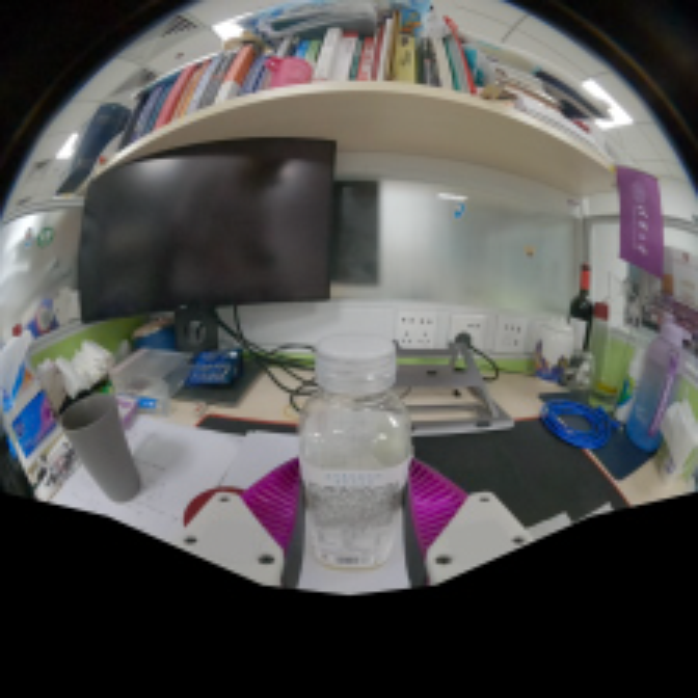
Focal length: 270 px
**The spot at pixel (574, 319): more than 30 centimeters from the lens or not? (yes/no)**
yes

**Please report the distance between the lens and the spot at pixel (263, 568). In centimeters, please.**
Roughly 5.3 centimeters from the viewpoint.

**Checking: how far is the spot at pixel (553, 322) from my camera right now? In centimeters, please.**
58.9 centimeters.

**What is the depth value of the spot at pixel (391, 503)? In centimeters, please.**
I'd say 11.2 centimeters.

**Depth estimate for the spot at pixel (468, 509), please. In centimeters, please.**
8.2 centimeters or so.

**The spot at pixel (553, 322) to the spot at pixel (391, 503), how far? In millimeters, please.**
I'd say 730 millimeters.

